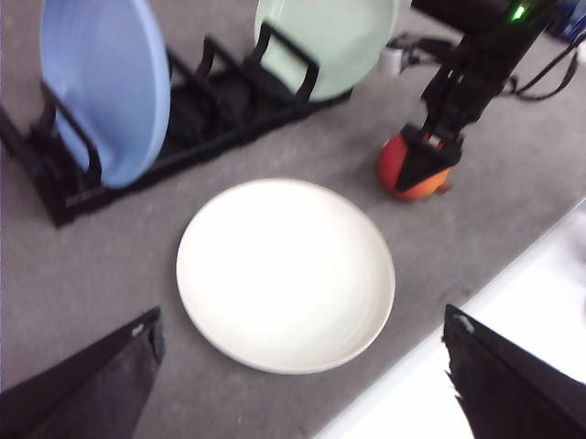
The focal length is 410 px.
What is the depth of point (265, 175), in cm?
48.4
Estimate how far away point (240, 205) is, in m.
0.431
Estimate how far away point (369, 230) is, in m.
0.437
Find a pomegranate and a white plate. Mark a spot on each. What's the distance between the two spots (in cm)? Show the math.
Pomegranate: pixel (391, 163), depth ≈ 47.2 cm
White plate: pixel (283, 274), depth ≈ 40.8 cm
Gap in the image plane ≈ 16.8 cm
Depth gap = 47.2 - 40.8 = 6.4 cm
Straight-line distance = √(gap in the image plane² + depth gap²) = √(16.8² + 6.4²) = 18.0 cm
